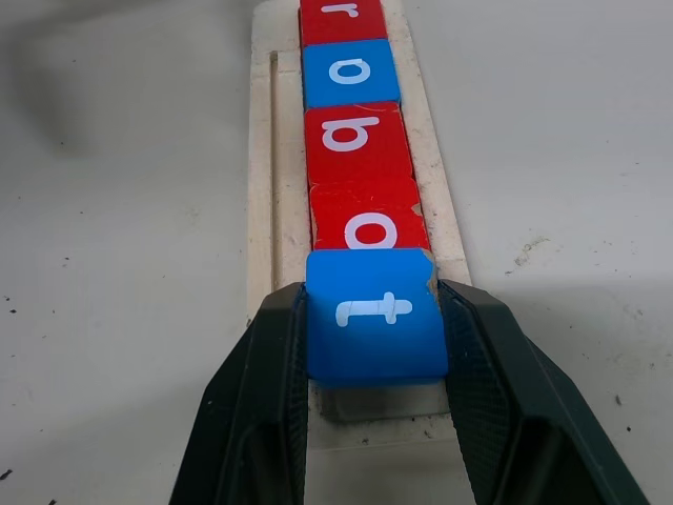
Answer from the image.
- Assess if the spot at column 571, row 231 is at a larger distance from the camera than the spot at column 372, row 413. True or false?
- True.
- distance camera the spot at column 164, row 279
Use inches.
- 4.8 inches.
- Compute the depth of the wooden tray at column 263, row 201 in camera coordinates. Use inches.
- 5.0 inches.
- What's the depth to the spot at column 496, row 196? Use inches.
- 5.0 inches.
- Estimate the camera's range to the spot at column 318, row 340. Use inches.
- 3.5 inches.
